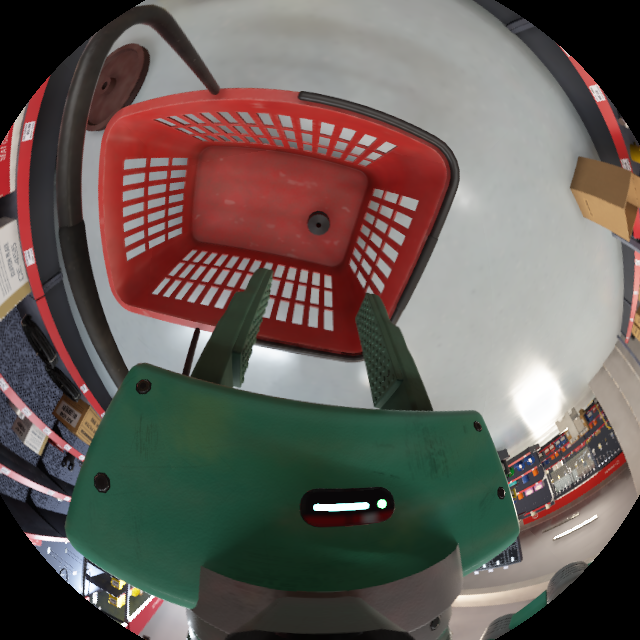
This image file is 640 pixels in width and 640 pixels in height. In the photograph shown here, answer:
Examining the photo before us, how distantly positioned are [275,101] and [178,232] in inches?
15.69

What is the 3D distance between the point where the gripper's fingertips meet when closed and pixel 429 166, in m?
0.197

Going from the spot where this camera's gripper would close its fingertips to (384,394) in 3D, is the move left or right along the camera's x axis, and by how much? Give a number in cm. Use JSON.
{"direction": "right", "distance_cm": 2.9}

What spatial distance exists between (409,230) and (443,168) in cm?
8.7

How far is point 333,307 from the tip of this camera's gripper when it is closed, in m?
0.223

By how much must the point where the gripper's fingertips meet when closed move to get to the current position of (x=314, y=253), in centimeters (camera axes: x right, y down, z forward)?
(-1.0, -11.9, 30.2)

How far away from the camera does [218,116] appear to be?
15.8 centimetres

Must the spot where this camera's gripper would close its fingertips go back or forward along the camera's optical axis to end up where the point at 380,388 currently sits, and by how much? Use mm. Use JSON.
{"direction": "back", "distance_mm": 53}

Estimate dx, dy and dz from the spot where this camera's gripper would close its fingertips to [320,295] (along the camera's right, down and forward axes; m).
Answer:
(0.003, -0.023, 0.237)

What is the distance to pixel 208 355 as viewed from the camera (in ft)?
0.213

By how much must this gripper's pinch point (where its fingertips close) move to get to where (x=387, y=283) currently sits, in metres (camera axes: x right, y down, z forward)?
(0.090, -0.027, 0.129)

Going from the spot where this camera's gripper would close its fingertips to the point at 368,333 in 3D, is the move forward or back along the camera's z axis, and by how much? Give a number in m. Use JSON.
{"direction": "back", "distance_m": 0.025}

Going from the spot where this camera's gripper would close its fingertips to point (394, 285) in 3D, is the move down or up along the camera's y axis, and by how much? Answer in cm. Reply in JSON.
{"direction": "up", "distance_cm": 2.2}

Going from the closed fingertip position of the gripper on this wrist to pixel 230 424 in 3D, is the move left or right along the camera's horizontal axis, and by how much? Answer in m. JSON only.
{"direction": "left", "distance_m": 0.016}

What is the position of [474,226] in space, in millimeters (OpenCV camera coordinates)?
(365, -221, 396)

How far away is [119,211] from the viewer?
0.625 feet

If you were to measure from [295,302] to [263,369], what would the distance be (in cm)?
39.1

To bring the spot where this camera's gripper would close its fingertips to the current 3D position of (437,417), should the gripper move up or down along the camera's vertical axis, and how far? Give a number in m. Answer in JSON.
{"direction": "down", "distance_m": 0.048}

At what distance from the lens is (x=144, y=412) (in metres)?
0.033

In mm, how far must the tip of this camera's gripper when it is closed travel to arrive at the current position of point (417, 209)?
174
